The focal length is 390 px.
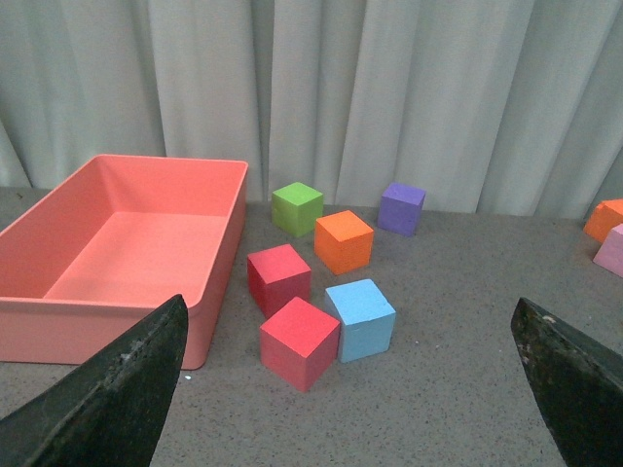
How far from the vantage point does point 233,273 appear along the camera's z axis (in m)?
0.551

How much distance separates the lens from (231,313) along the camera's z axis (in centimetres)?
48.4

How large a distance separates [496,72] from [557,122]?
5.39 inches

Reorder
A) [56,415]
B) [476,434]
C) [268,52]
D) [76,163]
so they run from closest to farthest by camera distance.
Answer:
[56,415], [476,434], [268,52], [76,163]

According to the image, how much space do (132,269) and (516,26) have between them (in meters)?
0.652

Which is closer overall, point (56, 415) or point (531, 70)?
point (56, 415)

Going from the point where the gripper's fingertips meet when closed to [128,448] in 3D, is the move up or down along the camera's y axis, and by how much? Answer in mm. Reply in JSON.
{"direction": "down", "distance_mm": 22}

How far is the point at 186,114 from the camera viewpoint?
64.4 cm

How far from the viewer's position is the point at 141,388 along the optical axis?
7.7cm

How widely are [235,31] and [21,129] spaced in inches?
16.88

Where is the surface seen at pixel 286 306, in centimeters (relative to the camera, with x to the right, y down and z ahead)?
(-2.6, 7.2, 41.5)

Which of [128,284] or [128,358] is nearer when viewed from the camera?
[128,358]

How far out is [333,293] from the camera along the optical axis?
43.3 cm

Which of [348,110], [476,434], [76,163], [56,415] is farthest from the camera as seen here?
[76,163]

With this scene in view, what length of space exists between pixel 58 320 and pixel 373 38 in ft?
1.738

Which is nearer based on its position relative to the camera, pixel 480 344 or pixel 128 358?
pixel 128 358

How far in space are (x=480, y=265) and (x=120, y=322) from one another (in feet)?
1.643

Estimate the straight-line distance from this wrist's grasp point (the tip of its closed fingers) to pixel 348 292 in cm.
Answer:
33.8

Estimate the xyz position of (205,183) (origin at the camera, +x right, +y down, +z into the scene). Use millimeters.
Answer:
(-172, -91, 636)

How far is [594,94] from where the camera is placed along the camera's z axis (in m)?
0.630

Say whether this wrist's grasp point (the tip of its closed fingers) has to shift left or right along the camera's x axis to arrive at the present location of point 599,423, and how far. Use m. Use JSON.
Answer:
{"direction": "right", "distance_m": 0.045}

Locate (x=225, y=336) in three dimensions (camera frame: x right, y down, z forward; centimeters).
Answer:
(-10.0, 11.3, 45.3)

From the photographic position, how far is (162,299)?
496 mm

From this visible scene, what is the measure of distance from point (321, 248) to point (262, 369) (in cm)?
21.2

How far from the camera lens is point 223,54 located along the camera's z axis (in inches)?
23.16

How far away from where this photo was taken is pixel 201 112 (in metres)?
0.641

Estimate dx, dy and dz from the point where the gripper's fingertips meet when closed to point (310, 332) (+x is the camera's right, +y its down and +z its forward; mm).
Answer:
(-11, 75, 287)
